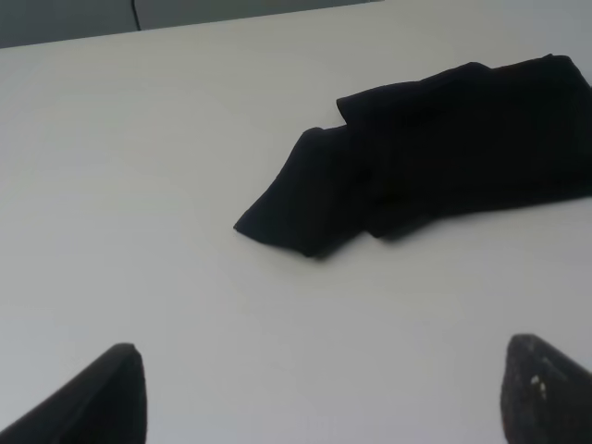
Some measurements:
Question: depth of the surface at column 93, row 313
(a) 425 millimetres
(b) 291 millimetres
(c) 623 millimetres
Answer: (a) 425 millimetres

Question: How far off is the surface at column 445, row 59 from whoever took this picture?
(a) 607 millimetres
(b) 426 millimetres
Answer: (a) 607 millimetres

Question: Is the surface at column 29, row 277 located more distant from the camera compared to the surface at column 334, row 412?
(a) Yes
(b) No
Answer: (a) Yes

